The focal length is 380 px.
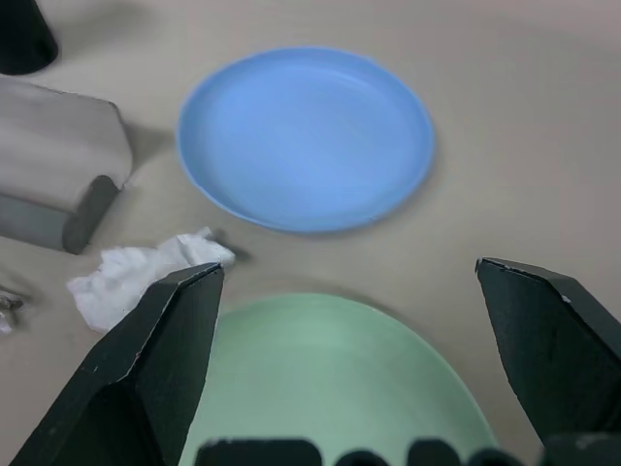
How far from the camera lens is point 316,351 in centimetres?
20.3

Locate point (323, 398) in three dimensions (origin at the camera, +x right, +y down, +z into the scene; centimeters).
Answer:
(0.9, 8.4, 19.3)

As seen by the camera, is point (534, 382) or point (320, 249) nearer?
point (534, 382)

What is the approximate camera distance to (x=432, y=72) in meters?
0.330

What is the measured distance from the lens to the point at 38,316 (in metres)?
0.211

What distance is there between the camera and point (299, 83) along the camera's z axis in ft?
1.021

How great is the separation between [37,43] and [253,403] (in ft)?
1.090

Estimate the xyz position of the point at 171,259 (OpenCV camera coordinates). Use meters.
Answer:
(-0.076, 0.015, 0.215)

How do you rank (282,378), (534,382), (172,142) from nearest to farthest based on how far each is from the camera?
(534,382) → (282,378) → (172,142)

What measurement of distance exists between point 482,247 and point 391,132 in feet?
0.355

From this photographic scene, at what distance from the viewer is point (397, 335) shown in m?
0.203

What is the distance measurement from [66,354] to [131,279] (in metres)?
0.053

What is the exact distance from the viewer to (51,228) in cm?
21.8

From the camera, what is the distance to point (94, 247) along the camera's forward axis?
0.234m

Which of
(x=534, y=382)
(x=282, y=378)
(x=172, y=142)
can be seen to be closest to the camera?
(x=534, y=382)

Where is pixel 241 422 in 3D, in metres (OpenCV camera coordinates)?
(-0.032, 0.095, 0.190)

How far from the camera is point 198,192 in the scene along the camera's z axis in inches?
10.10

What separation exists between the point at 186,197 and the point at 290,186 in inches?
2.76

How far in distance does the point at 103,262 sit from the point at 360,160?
18.0 cm

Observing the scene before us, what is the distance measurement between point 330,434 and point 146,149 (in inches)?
8.77

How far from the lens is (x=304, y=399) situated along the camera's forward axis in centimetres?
19.4

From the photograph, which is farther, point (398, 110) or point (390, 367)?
point (398, 110)
